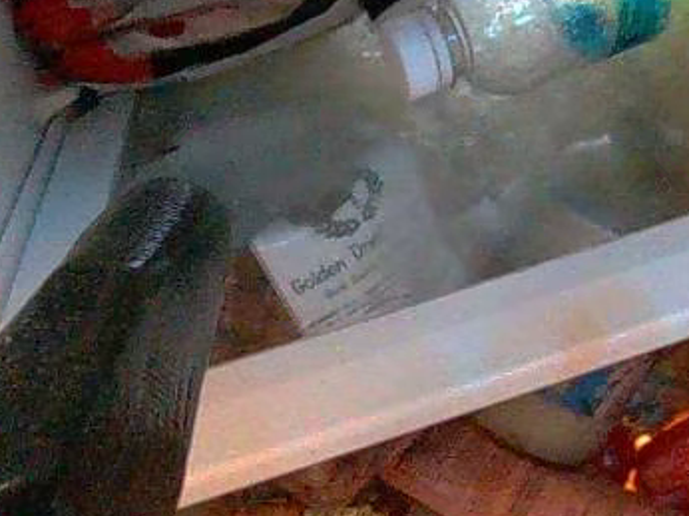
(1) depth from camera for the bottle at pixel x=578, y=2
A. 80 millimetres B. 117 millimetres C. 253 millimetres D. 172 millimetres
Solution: C
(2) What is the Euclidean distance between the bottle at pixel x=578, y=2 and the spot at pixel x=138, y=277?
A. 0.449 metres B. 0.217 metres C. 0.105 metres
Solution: B
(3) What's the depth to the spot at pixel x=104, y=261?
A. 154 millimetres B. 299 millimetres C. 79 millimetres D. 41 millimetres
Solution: C
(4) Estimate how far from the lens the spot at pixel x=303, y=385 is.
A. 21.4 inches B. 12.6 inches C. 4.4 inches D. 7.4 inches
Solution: D
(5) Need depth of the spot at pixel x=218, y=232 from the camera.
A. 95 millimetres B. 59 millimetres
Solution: A
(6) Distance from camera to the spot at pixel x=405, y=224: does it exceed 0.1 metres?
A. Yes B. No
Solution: A
